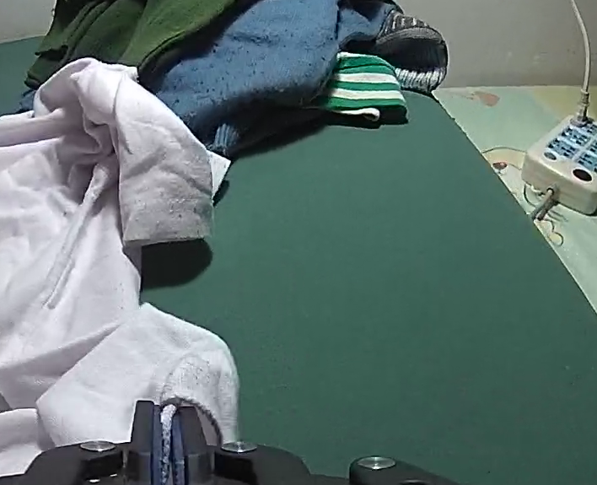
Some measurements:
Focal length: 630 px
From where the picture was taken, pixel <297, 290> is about 0.352 metres away.
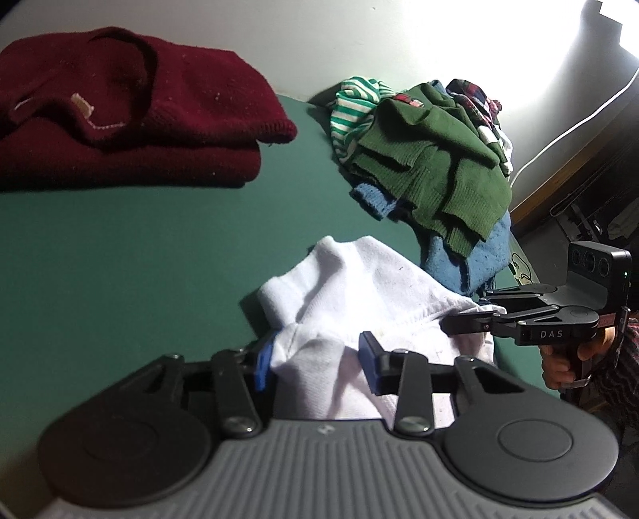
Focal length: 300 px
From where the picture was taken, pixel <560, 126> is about 0.737 metres away.
